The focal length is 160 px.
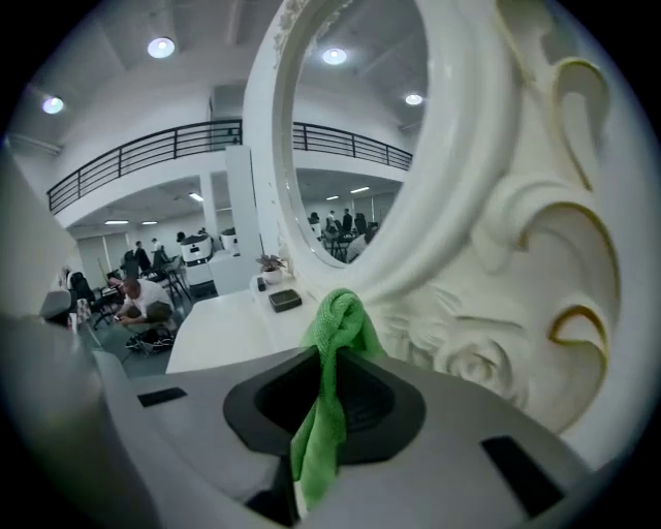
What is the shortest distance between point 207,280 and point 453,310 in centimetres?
322.4

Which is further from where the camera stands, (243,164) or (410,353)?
(243,164)

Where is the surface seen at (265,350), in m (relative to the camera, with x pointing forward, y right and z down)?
(0.328, -0.155, 0.196)

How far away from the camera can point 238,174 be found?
129.8 centimetres

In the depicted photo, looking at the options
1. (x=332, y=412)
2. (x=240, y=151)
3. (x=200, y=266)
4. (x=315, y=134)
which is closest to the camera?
(x=332, y=412)

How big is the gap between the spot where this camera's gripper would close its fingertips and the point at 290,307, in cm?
24.3

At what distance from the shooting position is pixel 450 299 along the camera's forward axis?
90 mm

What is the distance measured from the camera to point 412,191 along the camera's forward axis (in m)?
0.087

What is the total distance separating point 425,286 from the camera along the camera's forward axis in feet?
0.357

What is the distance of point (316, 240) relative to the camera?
381mm

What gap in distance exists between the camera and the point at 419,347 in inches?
4.70

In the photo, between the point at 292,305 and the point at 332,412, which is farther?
the point at 292,305

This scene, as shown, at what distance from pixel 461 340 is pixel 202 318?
2.194ft

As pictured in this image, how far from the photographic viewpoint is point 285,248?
0.464 m

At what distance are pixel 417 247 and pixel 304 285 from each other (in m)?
0.345

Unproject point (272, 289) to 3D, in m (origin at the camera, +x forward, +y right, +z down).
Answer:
(0.427, -0.170, 0.062)

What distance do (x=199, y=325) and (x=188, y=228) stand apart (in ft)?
13.349

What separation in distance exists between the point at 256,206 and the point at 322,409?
1725 mm

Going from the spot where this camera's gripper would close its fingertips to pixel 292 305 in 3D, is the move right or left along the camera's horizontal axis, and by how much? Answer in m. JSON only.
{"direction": "left", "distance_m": 0.079}

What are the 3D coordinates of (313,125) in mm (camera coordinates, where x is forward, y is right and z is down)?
(2999, -439, -3488)

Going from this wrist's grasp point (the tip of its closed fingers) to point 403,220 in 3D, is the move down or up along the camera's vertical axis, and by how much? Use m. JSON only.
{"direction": "up", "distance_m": 0.086}

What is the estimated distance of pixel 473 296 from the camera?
7.5cm

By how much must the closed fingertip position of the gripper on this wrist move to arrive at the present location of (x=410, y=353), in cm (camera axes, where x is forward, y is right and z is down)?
(2.7, 8.5, 3.2)

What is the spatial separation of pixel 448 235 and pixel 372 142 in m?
5.082

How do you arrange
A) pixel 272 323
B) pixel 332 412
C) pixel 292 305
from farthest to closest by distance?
pixel 292 305 → pixel 272 323 → pixel 332 412

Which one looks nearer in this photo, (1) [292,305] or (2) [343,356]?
(2) [343,356]

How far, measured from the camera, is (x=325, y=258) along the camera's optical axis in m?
0.319
